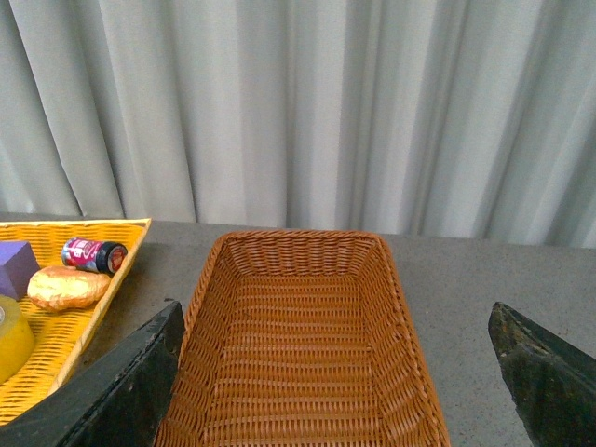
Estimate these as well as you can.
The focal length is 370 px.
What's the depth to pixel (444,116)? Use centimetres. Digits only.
60.8

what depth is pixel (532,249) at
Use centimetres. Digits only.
65.0

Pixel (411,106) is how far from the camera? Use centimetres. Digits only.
56.9

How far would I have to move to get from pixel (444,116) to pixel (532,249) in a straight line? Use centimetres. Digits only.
28.3

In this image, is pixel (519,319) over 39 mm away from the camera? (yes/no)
yes

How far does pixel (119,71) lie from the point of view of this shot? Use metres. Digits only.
0.546

